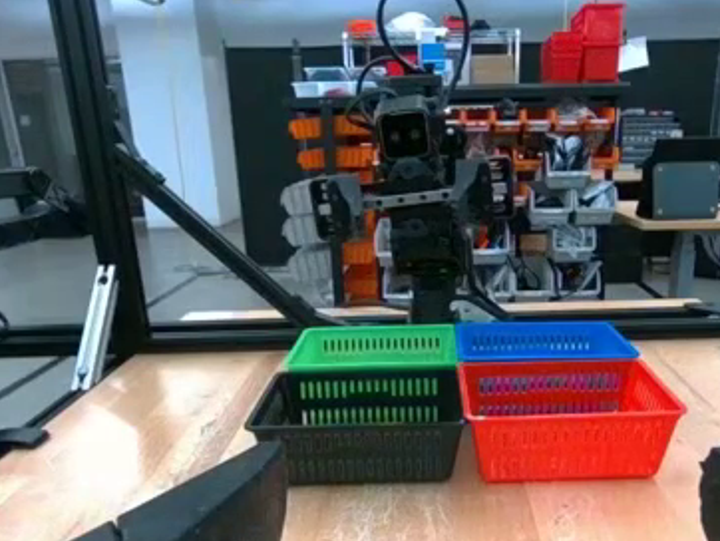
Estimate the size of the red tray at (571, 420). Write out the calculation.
Real span ≈ 14.2 cm
Opposite edges: (469, 423), (682, 417)
Apparent span = √((682 − 469)² + (423 − 417)²) = 213 px
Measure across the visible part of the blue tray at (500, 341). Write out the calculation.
Real span ≈ 15.4 cm
Opposite edges: (458, 342), (629, 342)
Apparent span = 629 − 458 = 171 px
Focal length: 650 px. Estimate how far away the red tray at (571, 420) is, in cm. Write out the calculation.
Distance = focal length × real span / apparent span = 650 × 14.2 / 213 = 43.3 cm
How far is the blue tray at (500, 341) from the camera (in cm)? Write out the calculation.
Distance = focal length × real span / apparent span = 650 × 15.4 / 171 = 58.5 cm
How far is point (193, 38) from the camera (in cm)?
440.9
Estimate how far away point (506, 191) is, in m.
0.583
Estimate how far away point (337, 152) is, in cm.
260.1
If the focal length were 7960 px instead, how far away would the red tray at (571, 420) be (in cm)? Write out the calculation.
Distance = focal length × real span / apparent span = 7960 × 14.2 / 213 = 530.7 cm
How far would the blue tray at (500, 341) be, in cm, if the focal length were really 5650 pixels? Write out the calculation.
Distance = focal length × real span / apparent span = 5650 × 15.4 / 171 = 508.8 cm
